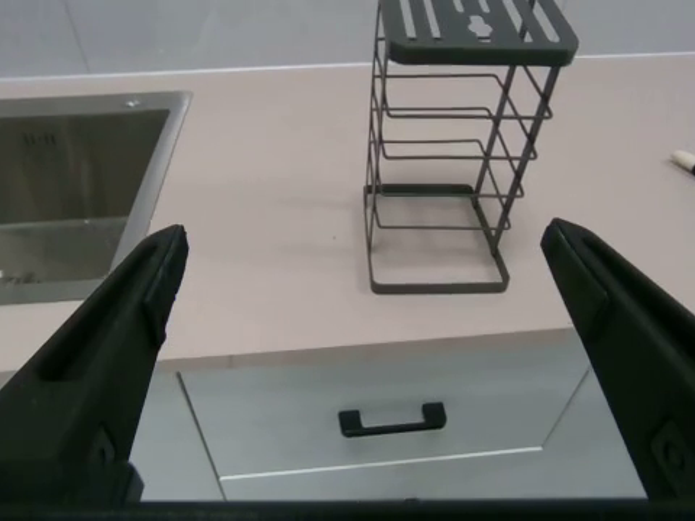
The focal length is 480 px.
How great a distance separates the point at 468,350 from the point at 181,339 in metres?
0.22

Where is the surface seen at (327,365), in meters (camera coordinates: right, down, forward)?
(-0.016, 0.081, 0.361)

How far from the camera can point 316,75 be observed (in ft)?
2.44

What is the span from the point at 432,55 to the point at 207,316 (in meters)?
0.25

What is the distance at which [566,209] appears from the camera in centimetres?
48.5

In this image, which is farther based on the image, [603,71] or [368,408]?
[603,71]

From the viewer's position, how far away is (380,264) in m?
0.41

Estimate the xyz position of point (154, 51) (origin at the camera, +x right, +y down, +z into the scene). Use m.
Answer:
(-0.303, -0.327, 0.730)

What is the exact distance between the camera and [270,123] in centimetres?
62.1

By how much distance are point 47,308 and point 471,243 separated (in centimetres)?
36.6

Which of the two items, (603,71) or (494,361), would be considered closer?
(494,361)

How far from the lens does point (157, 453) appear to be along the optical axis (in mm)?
431

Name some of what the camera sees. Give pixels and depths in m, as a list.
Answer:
- counter (264, 217): 0.466 m
- rack (445, 145): 0.581 m

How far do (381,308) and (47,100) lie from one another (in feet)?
1.98

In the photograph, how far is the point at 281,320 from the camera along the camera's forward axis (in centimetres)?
36.7

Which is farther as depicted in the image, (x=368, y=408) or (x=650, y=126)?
(x=650, y=126)

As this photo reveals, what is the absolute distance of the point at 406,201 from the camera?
19.06 inches

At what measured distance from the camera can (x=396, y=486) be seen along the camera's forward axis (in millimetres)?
546
